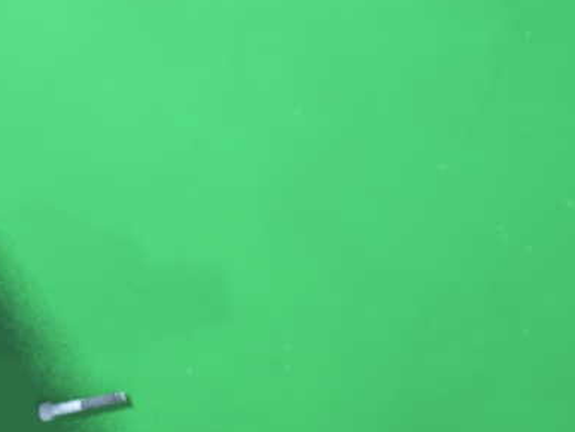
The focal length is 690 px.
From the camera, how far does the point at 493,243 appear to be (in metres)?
0.255

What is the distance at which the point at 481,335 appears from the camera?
25.7 centimetres

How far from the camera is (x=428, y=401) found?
0.840 ft

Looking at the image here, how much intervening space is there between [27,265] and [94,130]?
0.175 feet

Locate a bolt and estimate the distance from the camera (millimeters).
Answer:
(79, 404), 241 millimeters

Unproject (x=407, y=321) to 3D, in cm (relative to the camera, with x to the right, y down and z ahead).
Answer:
(4.4, 3.9, 25.4)

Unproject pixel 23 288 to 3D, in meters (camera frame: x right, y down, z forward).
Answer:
(-0.094, 0.026, 0.243)

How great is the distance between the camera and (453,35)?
0.823ft

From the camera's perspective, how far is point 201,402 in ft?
0.818

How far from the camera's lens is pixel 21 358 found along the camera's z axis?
244 mm

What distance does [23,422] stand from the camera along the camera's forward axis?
0.245 metres

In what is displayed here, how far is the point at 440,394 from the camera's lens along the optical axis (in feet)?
0.841
